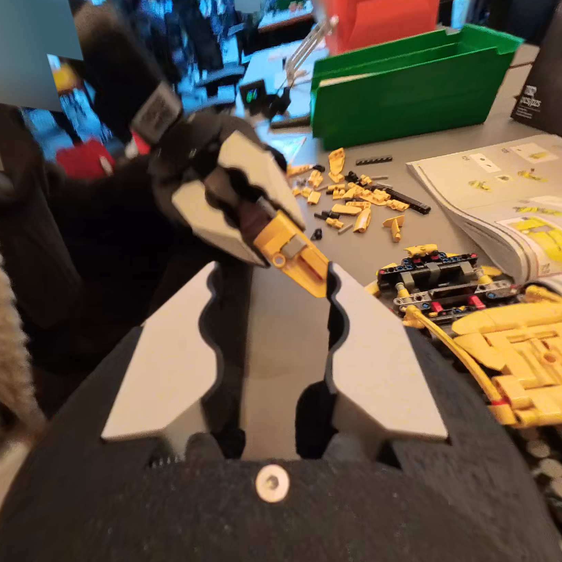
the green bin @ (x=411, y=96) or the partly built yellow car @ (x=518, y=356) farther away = green bin
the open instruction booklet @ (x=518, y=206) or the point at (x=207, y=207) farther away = open instruction booklet @ (x=518, y=206)
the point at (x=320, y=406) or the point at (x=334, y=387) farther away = point at (x=320, y=406)
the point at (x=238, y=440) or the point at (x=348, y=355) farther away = point at (x=238, y=440)
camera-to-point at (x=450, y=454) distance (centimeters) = 5.6
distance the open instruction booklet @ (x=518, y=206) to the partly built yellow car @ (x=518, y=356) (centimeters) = 22.9
